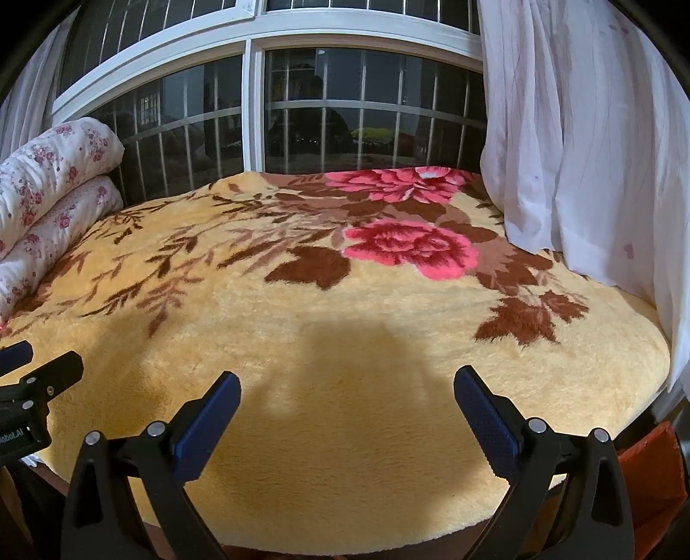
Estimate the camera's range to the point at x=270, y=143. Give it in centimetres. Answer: around 66.5 centimetres
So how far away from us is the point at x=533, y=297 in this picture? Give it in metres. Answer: around 0.270 metres
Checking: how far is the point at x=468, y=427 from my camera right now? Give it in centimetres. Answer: around 13.3 centimetres
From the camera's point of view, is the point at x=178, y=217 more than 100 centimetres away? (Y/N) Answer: N
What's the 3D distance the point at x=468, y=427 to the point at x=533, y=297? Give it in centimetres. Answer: around 22.3 centimetres
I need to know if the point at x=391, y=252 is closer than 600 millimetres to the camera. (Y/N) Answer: Y
